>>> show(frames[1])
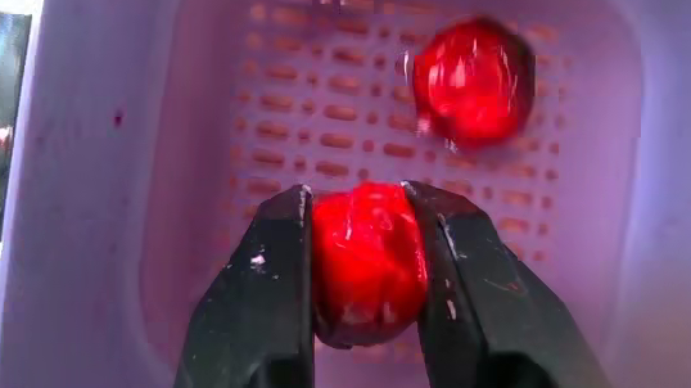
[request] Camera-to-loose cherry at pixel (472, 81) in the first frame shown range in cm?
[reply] Approximately 13.7 cm
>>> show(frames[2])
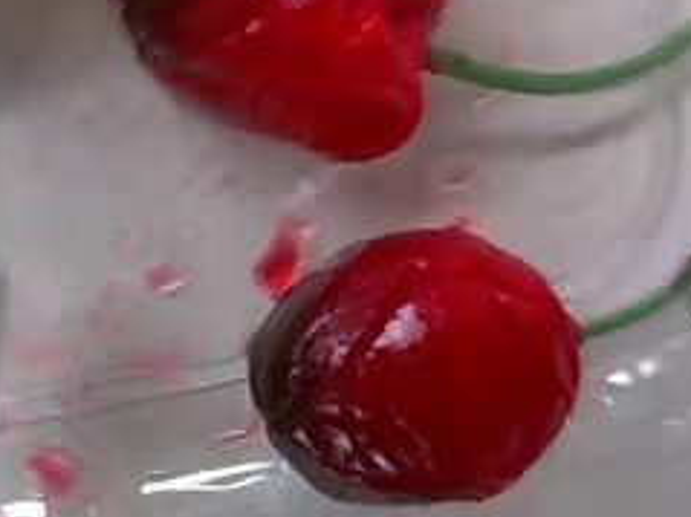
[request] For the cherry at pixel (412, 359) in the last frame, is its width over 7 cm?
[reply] No
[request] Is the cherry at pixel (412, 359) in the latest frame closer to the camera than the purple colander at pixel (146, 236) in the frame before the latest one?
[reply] Yes
